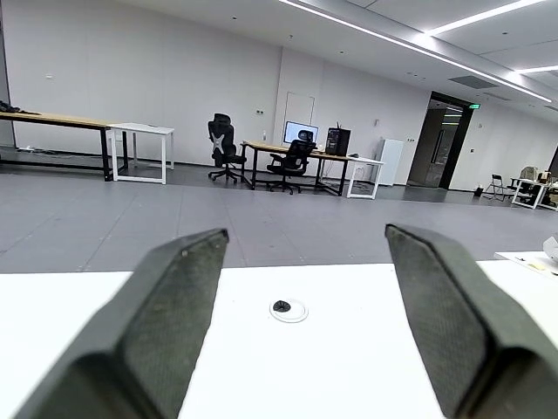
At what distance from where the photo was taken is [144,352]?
0.05 m

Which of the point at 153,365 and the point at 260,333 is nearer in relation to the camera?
the point at 153,365

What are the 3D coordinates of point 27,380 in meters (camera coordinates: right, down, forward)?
(-0.249, 0.147, 0.241)

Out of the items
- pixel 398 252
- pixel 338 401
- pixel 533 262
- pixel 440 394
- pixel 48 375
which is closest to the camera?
pixel 48 375

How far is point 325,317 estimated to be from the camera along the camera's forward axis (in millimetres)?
402

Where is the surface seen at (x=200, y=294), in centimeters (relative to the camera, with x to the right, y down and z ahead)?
(-2.8, 2.1, 7.8)

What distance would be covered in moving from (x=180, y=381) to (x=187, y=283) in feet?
0.08

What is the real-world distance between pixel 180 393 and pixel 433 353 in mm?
65

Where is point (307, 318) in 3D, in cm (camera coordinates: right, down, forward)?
(2.1, 14.3, 39.5)

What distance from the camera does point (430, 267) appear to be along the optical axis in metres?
0.07

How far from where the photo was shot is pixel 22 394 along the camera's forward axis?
0.747 feet

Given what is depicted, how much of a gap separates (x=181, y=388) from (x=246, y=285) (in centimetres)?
38.6

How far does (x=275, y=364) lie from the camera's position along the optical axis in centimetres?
30.7

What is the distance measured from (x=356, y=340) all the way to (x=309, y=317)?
72mm

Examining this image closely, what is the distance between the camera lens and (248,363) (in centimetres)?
30.3

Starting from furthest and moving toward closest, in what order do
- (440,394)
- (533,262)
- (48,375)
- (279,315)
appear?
(533,262), (279,315), (440,394), (48,375)

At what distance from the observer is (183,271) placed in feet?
0.23

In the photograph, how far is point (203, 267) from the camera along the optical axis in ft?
0.27

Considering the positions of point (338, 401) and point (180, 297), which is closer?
point (180, 297)

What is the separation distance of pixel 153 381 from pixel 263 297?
37.7cm

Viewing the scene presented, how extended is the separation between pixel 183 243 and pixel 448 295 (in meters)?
0.07

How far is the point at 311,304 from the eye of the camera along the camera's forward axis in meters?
0.43
